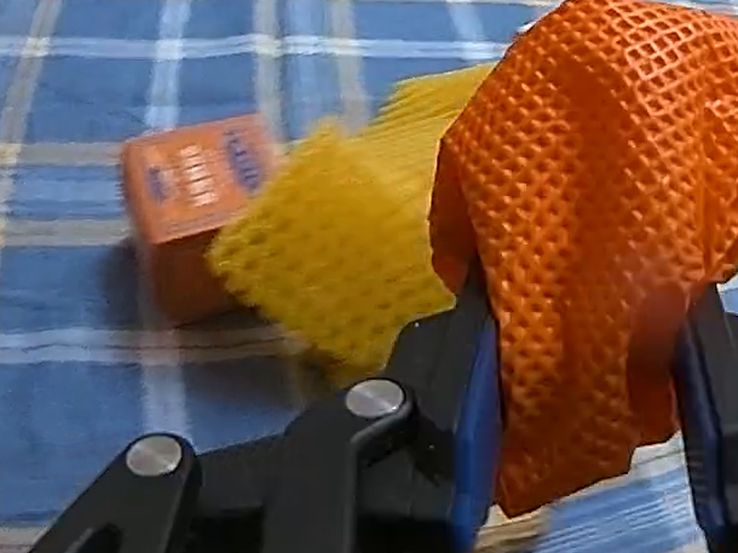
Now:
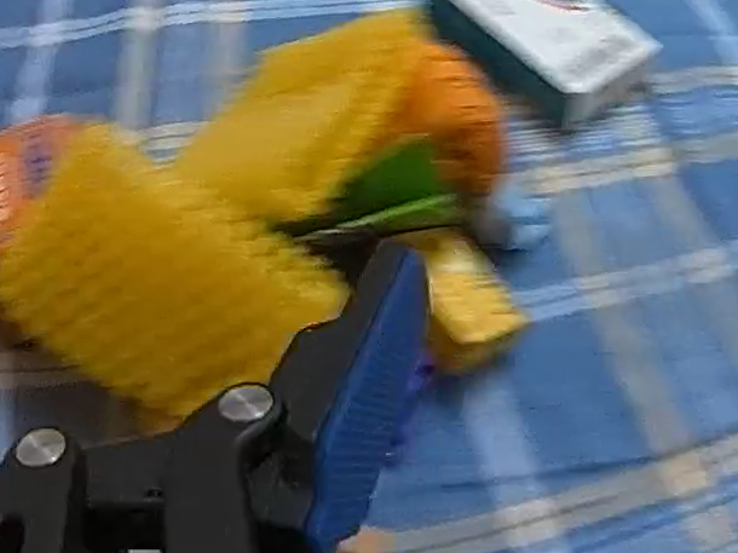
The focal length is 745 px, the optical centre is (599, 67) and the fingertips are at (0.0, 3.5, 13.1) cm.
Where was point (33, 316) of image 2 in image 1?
[256, 286]
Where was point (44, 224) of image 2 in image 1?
[272, 205]
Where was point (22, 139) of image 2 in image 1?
[219, 134]
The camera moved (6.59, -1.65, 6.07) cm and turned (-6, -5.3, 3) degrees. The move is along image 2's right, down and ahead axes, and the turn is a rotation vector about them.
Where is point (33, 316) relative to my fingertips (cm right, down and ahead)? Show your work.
Match in image 1: (256, 286)
Lens distortion: too large to triangulate
Depth ≈ 13.7 cm
Right of the camera ≈ -14.0 cm
Down from the camera ≈ 6.2 cm
From the fingertips = (right, down, depth) − fingertips = (-14.0, 6.2, 13.7) − (0.0, 3.5, 13.1) = (-14.0, 2.7, 0.6) cm
Would the fingertips close on that exact spot? no
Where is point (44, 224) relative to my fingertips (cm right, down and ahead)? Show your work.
Match in image 1: (272, 205)
Lens distortion: too large to triangulate
Depth ≈ 14.1 cm
Right of the camera ≈ -13.5 cm
Down from the camera ≈ 3.8 cm
From the fingertips = (right, down, depth) − fingertips = (-13.5, 3.8, 14.1) − (0.0, 3.5, 13.1) = (-13.5, 0.3, 1.0) cm
Would the fingertips close on that exact spot? no
